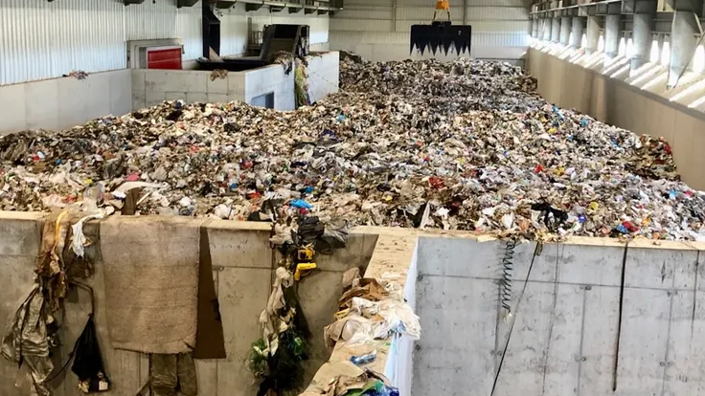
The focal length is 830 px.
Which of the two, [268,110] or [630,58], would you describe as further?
[630,58]

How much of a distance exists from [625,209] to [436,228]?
289cm

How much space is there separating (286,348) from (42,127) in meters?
10.6

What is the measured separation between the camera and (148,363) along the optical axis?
7961 mm

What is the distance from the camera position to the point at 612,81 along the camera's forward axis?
23193mm

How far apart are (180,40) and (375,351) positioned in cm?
2041

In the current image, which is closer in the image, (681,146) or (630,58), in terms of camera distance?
(681,146)

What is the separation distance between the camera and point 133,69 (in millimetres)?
20561

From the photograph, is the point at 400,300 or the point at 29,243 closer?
the point at 400,300

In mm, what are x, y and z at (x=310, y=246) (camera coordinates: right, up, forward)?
(-375, -438, 7518)

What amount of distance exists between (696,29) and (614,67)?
665 centimetres

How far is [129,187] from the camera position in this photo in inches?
367

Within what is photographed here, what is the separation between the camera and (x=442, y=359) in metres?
7.79

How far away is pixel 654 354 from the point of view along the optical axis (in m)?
7.58

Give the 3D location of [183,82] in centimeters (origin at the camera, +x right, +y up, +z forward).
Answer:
(-396, 270, 1974)

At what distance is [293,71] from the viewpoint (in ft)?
84.2

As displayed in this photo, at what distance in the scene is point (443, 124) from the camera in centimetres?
1878

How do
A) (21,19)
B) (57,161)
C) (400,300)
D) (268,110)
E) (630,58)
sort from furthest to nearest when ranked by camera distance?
(630,58) > (268,110) > (21,19) > (57,161) > (400,300)

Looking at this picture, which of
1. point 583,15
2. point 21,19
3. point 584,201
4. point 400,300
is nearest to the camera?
point 400,300

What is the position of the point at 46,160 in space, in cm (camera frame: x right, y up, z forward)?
(-457, 56, 1257)

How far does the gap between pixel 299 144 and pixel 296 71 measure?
38.0ft

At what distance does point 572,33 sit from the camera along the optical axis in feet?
111

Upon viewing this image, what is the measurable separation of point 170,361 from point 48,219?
1741 millimetres
